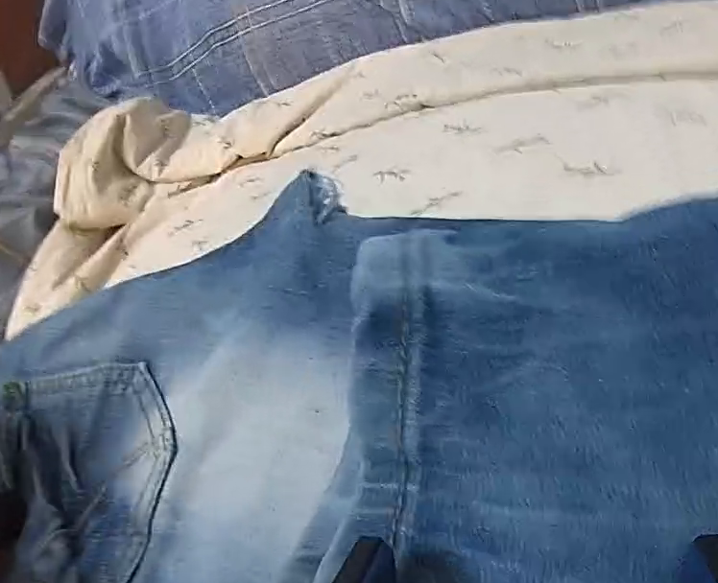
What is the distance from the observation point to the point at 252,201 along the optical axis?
1.215ft

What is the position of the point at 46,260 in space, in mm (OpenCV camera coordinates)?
(-260, -35, 438)

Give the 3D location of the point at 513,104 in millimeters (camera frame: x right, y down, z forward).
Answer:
(77, -102, 301)

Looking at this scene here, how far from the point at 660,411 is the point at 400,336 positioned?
6.5 cm

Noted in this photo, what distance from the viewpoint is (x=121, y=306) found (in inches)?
10.25

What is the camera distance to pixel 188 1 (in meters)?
0.525

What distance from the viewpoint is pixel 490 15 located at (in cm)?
40.7

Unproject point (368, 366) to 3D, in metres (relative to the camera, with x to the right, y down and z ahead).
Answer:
(0.002, 0.019, 0.148)

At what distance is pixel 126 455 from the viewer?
0.636 ft

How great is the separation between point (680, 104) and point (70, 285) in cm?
40.5

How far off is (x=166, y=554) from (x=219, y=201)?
0.284 meters

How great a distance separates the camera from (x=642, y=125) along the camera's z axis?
22.9 centimetres

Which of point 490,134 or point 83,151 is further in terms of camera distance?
point 83,151

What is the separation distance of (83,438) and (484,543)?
6.55 inches

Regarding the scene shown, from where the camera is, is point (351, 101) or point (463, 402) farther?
point (351, 101)

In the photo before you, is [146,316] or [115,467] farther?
[146,316]

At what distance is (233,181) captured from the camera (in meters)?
0.426

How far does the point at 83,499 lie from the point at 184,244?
0.688ft

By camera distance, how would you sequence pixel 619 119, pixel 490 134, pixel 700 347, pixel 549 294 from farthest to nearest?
1. pixel 490 134
2. pixel 619 119
3. pixel 549 294
4. pixel 700 347

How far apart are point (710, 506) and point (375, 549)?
0.066 meters

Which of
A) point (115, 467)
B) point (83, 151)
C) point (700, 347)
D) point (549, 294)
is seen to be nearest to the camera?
point (700, 347)

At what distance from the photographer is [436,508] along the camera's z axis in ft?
0.414

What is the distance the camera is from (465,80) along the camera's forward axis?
35.2 cm
